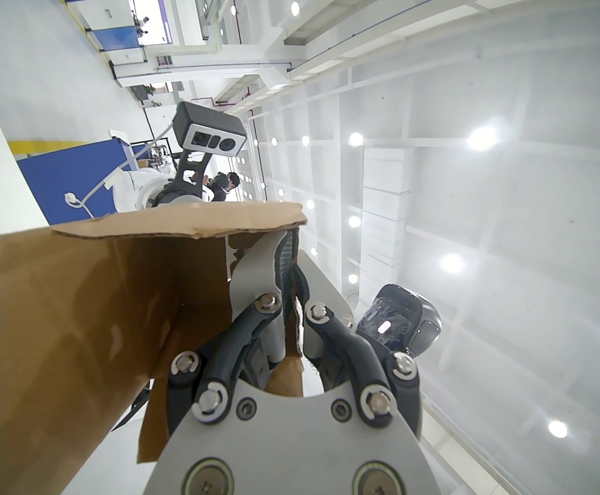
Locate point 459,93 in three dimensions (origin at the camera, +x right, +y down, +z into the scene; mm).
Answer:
(2283, -2197, 2873)

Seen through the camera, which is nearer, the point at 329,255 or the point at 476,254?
the point at 476,254

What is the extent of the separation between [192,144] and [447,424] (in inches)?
233.62

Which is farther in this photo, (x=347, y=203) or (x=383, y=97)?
(x=347, y=203)

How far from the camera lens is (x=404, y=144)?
3682mm

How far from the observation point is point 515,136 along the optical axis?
8.130 ft

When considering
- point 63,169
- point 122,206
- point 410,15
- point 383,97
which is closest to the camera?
point 122,206

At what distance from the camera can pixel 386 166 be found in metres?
3.910

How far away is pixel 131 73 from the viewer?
4896 mm

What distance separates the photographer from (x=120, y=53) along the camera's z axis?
14.797 ft

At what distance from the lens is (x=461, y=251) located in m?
3.331

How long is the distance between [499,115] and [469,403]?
4511mm

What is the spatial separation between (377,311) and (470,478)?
5.488 metres

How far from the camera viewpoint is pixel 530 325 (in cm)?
273.4

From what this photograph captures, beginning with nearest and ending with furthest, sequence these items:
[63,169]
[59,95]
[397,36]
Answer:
[63,169] < [59,95] < [397,36]

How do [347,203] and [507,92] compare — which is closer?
[507,92]

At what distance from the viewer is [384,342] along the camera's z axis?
0.553m

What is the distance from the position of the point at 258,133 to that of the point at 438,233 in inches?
261.78

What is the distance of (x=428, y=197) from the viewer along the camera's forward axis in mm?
3562

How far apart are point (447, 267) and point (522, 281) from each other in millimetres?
973

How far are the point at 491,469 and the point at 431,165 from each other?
5.233 metres

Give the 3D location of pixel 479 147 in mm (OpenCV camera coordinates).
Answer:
(2496, -1414, 2830)

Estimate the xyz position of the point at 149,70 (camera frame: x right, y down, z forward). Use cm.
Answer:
(-337.2, -434.5, 497.7)
